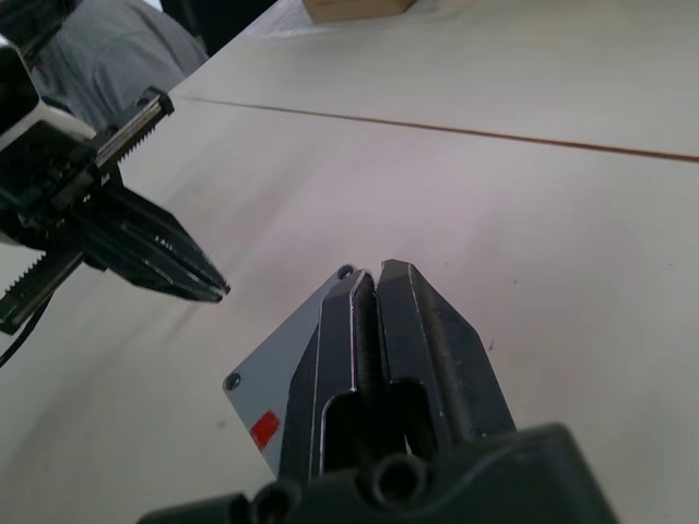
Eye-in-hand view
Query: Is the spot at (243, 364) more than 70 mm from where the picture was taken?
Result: yes
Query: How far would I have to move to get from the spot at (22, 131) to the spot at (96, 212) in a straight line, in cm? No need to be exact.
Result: 4 cm
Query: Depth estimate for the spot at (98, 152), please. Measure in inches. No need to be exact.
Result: 7 in
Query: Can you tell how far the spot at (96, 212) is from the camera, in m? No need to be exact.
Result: 0.19 m
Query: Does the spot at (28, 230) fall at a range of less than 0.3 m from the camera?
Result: yes
